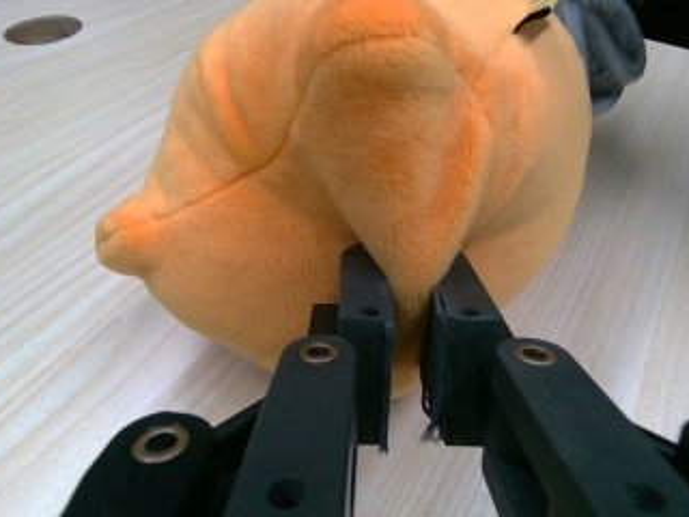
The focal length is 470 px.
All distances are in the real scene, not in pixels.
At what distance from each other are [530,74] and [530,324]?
0.09m

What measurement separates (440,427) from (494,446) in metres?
0.01

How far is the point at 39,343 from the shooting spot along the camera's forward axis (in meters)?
0.16

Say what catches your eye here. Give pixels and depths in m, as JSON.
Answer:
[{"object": "plush", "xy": [367, 138], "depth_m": 0.091}]

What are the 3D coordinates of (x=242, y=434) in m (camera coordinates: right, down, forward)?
(-0.014, 0.025, 0.066)

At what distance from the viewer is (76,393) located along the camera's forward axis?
152mm

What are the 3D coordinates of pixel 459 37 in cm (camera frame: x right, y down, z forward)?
(2.6, -5.0, 10.4)

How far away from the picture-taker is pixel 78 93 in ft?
0.91

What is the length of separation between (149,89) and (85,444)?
212 millimetres

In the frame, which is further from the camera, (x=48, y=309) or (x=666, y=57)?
(x=666, y=57)

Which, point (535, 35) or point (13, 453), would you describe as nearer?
point (535, 35)

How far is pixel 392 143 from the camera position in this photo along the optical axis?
3.49 inches

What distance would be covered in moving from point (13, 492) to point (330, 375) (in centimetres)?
12.2

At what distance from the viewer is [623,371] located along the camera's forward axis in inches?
6.14

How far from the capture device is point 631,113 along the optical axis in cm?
26.7

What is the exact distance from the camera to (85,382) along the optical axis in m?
0.15

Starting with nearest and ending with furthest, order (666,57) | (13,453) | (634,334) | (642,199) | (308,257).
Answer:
(308,257) < (13,453) < (634,334) < (642,199) < (666,57)

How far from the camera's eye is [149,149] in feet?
0.78
